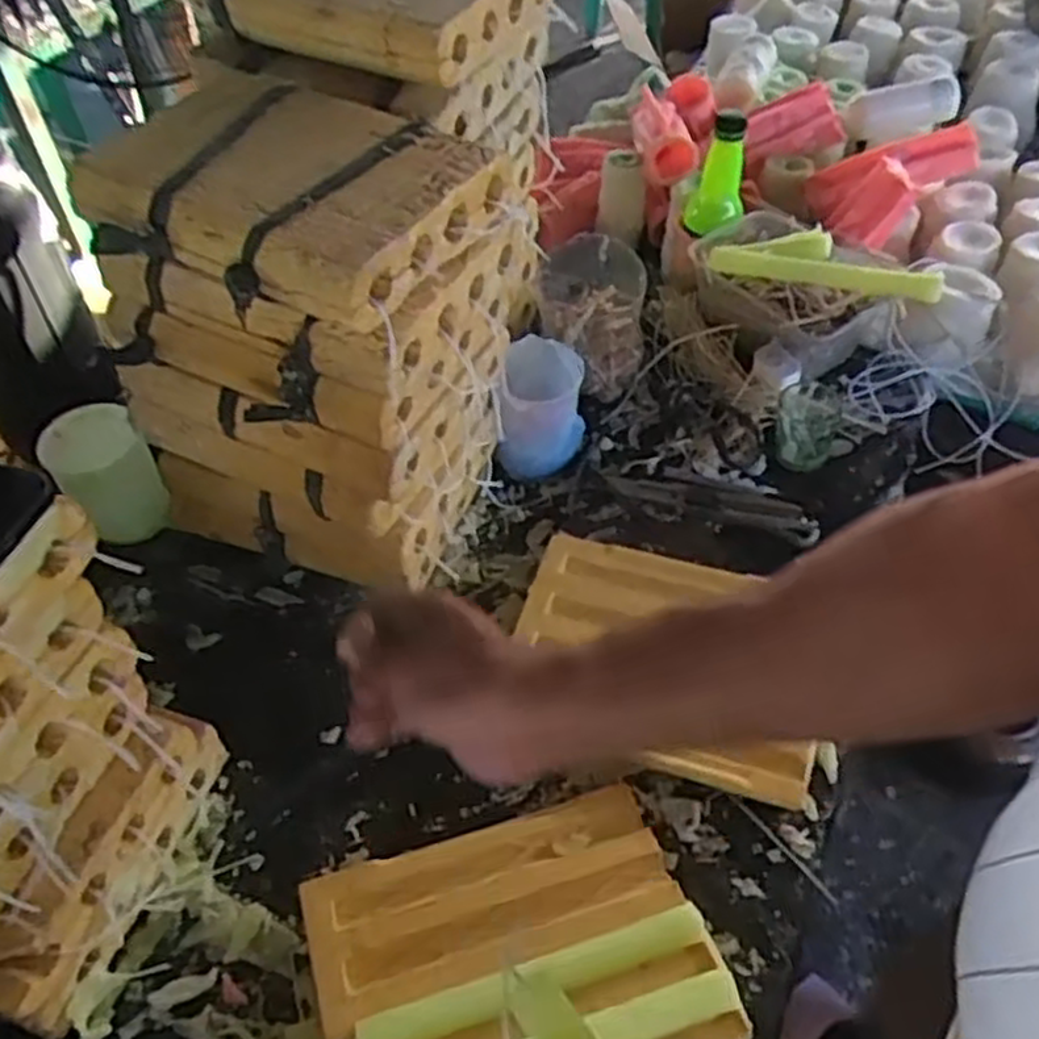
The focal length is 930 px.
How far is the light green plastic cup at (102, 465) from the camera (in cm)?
75.0
